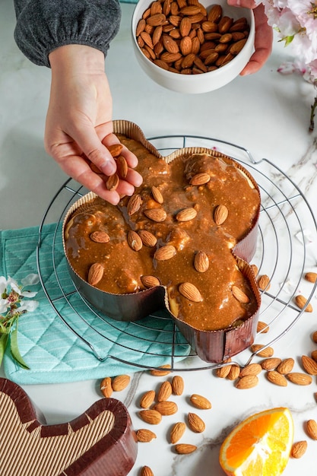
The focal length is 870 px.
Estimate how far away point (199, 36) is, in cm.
94.3
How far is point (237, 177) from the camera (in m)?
0.897
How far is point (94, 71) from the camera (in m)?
0.920
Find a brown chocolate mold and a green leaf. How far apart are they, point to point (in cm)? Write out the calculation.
Brown chocolate mold: at (158, 293), depth: about 86.7 cm
Green leaf: at (17, 349), depth: about 88.9 cm
Difference across the image: about 15.5 cm
Depth difference = 88.9 - 86.7 = 2.2 cm
Total distance = sqrt(difference across the image^2 + depth difference^2) = sqrt(15.5^2 + 2.2^2) = 15.7 cm
